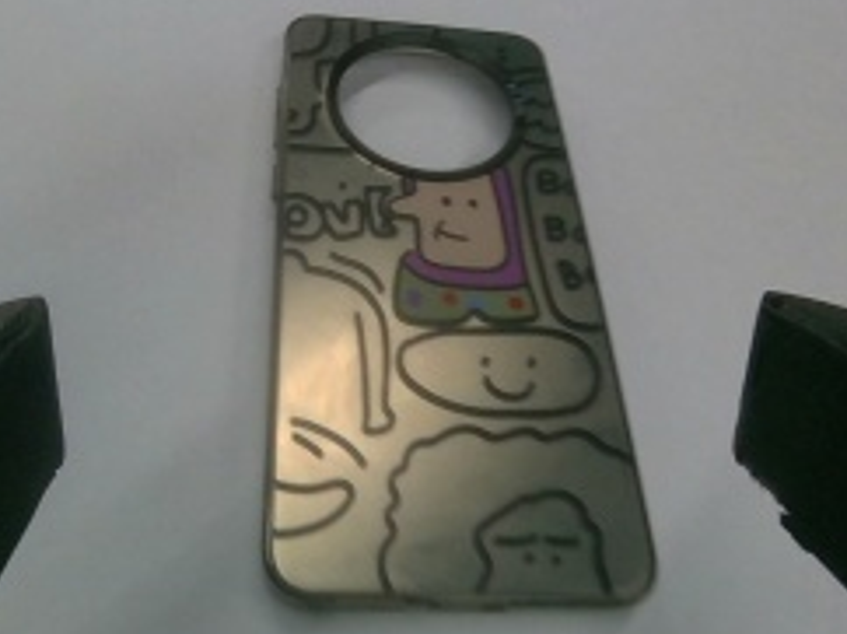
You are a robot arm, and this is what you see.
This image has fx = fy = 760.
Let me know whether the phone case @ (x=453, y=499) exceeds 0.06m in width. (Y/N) Y
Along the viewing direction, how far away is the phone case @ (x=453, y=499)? 15cm
